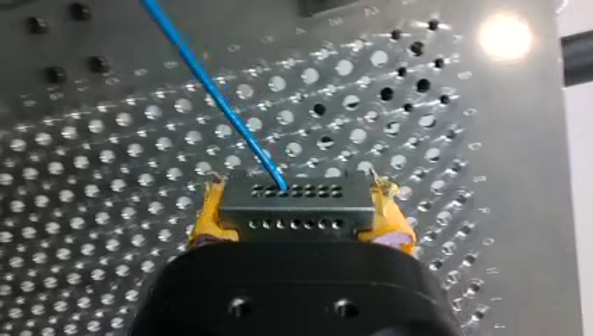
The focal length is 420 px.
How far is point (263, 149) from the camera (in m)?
0.26
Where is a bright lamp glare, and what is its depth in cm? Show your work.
Pixel: (505, 37)
Edge pixels: (479, 36), (532, 36)
Span in the image = 532 − 479 = 53 px
Actual span ≈ 2.9 cm
Distance from the camera = focal length × actual span / span in the image = 420 × 2.9 / 53 = 23.0 cm
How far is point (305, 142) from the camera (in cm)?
26.1
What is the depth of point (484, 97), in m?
0.25
